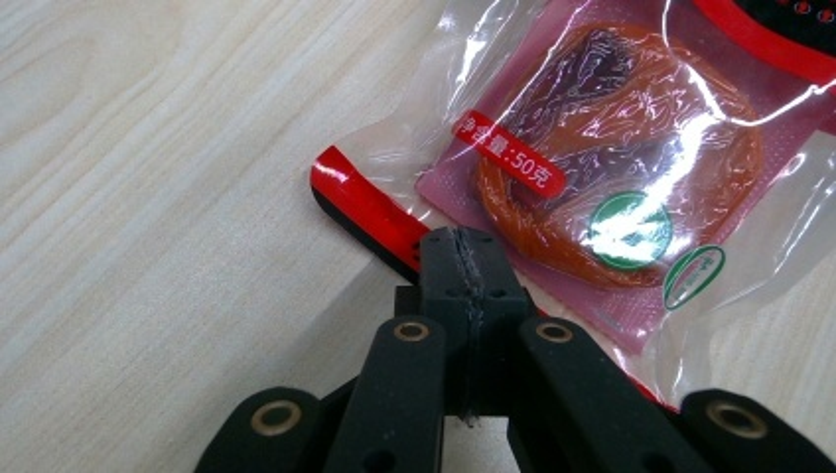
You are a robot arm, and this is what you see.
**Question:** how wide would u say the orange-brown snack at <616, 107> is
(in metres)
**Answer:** roughly 0.056 m

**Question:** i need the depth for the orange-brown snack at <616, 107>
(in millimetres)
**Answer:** roughly 97 mm

